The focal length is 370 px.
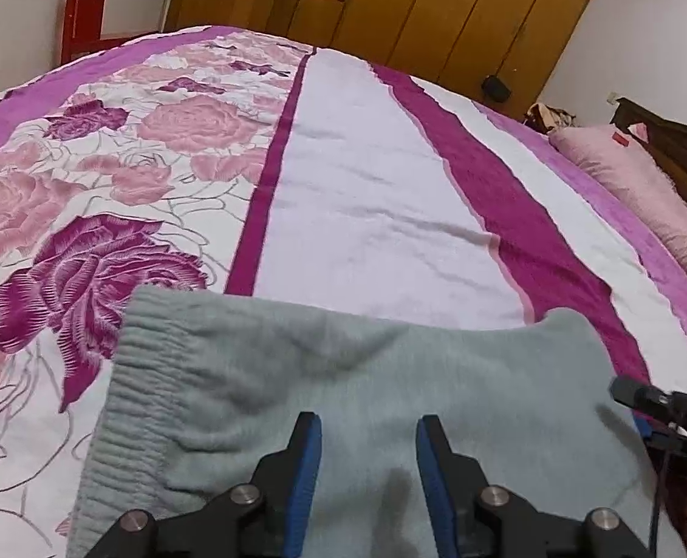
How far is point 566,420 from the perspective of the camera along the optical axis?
0.20 metres

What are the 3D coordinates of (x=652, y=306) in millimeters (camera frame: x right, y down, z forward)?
(476, 23, 431)

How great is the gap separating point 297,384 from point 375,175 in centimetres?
25.4

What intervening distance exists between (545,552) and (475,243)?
0.30 m

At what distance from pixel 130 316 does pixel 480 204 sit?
390 mm

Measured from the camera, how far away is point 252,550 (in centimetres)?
6.0

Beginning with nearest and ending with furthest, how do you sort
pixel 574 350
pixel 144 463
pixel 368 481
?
pixel 144 463
pixel 368 481
pixel 574 350

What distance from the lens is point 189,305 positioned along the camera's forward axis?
13.7 centimetres

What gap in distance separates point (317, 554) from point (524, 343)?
0.20 metres

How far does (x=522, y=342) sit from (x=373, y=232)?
135mm

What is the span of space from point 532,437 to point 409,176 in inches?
11.49

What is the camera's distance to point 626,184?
104.1cm

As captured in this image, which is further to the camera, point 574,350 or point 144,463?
point 574,350

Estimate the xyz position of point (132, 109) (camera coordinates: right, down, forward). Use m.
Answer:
(-0.225, -0.188, 0.323)

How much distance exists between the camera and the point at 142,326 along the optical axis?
0.404ft

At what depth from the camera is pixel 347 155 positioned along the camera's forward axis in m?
0.37

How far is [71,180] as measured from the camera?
214mm

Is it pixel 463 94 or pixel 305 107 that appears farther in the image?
pixel 463 94

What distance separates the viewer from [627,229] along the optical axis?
0.73 metres

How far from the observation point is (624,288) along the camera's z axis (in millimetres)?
424

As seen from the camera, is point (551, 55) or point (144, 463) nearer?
point (144, 463)

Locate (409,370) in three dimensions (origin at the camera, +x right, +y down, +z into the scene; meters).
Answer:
(0.035, 0.048, 0.190)

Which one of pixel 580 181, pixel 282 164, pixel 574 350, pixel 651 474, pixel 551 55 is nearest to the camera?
pixel 651 474
